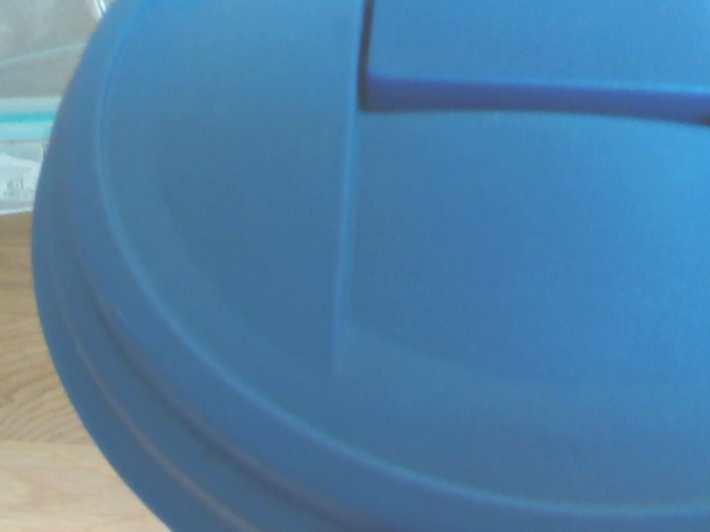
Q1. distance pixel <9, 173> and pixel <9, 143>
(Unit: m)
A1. 0.011 m

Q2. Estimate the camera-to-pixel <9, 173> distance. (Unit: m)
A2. 0.353 m

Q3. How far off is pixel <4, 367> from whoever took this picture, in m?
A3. 0.349 m

